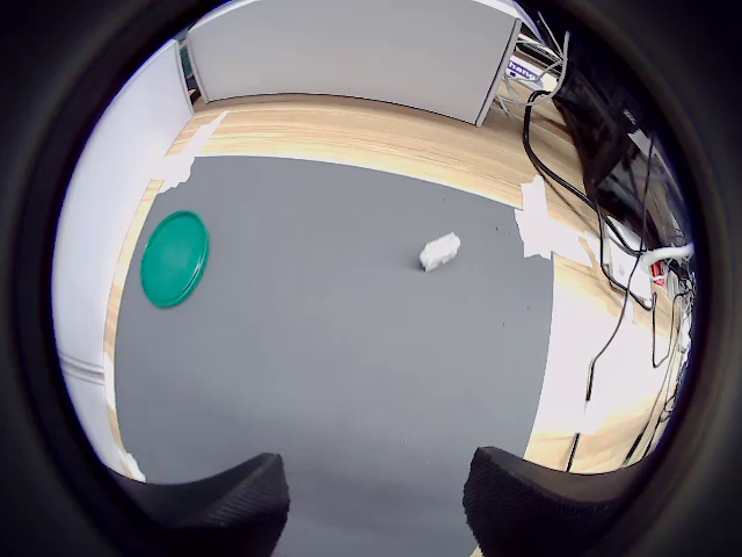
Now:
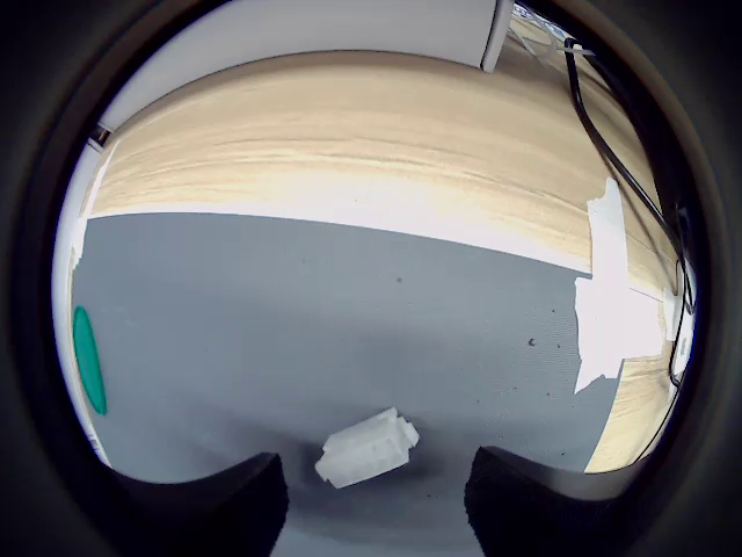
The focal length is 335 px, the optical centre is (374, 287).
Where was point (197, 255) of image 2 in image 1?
[348, 182]
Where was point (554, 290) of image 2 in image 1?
[504, 212]
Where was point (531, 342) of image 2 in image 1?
[497, 229]
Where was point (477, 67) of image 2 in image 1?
[472, 124]
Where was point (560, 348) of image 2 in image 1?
[511, 234]
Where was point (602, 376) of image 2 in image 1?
[539, 255]
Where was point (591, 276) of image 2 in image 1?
[523, 210]
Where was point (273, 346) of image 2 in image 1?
[392, 218]
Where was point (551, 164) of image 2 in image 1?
[503, 168]
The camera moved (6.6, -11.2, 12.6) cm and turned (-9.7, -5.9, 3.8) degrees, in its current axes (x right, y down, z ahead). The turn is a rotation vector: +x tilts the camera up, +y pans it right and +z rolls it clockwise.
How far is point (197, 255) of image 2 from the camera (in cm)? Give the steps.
In image 1: (348, 182)
Lens distortion: too large to triangulate
Depth by eye: about 10.8 cm
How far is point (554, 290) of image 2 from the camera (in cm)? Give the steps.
In image 1: (504, 212)
Lens distortion: too large to triangulate
Depth by eye: about 9.7 cm
